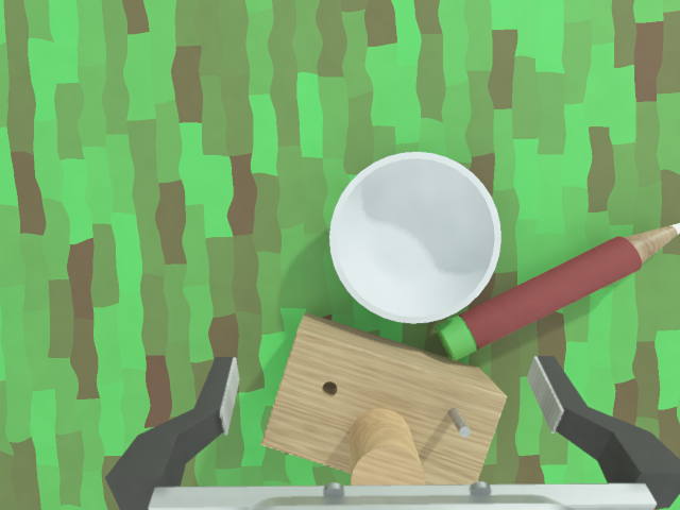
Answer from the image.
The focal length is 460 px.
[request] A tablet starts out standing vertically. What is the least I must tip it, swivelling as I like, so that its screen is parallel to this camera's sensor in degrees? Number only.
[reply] 87
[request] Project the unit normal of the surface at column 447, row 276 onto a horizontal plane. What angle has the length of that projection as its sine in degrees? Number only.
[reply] 44
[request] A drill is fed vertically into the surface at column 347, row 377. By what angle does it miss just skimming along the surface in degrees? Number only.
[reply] 90
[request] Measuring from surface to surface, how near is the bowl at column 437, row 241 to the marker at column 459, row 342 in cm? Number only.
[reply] 1
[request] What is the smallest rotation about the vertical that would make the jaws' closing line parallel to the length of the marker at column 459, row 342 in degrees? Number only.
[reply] 27
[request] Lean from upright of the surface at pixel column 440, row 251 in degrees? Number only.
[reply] 89
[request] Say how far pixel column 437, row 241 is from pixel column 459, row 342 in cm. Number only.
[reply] 5
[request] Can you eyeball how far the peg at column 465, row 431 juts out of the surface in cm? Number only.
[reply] 2
